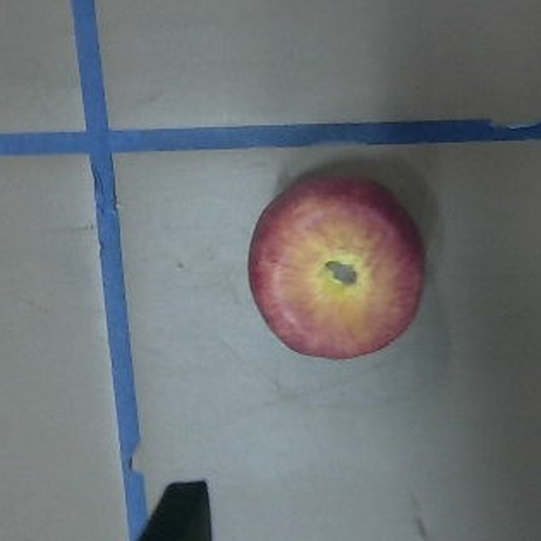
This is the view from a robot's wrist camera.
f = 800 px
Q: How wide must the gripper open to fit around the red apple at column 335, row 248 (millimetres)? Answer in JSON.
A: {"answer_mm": 68}
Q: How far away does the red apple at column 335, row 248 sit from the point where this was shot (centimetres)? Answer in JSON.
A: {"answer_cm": 30.9}
